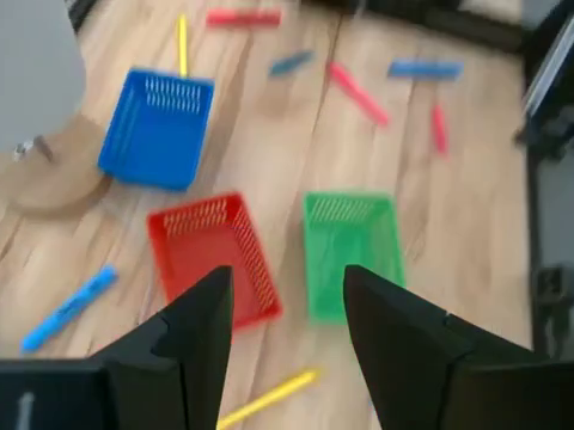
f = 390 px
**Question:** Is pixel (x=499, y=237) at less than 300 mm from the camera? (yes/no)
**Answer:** no

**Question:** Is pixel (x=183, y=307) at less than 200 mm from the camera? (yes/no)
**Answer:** yes

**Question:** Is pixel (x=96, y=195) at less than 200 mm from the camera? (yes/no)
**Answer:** no

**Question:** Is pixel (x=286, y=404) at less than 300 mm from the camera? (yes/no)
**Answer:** no

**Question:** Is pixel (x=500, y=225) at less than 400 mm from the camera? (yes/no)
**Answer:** no

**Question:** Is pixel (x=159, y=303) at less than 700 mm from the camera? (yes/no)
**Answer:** yes

